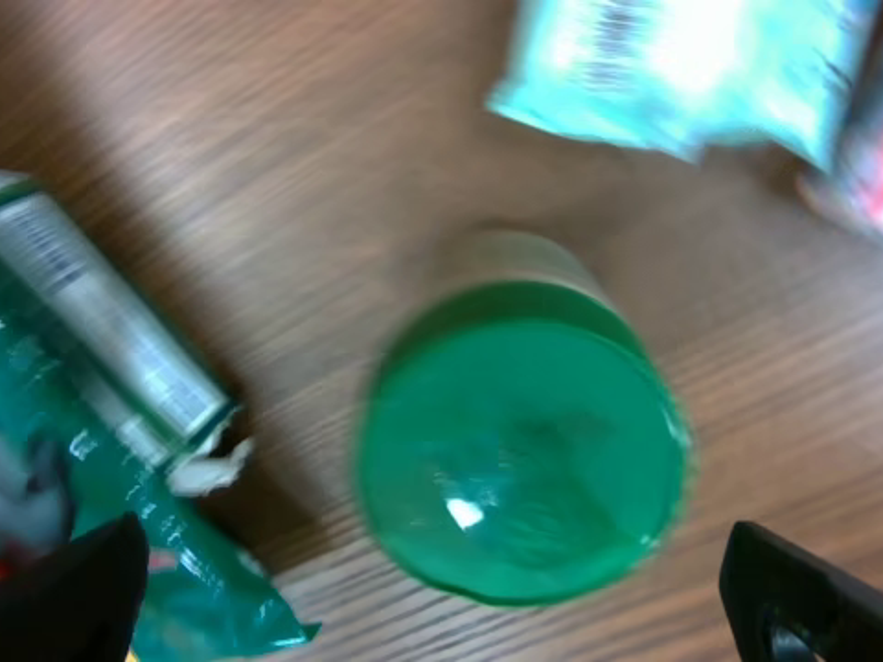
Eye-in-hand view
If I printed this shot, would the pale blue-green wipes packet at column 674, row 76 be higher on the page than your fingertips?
yes
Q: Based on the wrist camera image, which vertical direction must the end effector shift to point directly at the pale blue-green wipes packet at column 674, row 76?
up
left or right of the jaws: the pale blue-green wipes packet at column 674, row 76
right
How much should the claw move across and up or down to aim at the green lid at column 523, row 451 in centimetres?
right: 1.6; up: 0.8
